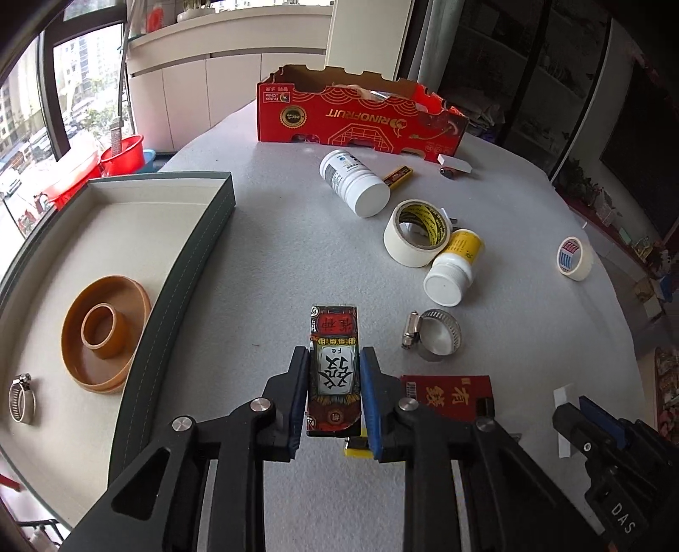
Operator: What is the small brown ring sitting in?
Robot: The small brown ring is sitting in a round brown dish.
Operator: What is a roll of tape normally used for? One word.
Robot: Sticking
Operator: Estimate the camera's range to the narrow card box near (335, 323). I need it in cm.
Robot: 12.7 centimetres
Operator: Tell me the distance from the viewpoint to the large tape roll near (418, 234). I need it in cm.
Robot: 23.1 centimetres
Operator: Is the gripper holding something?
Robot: Yes, a small narrow box.
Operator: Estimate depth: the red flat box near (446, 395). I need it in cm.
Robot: 13.8 centimetres
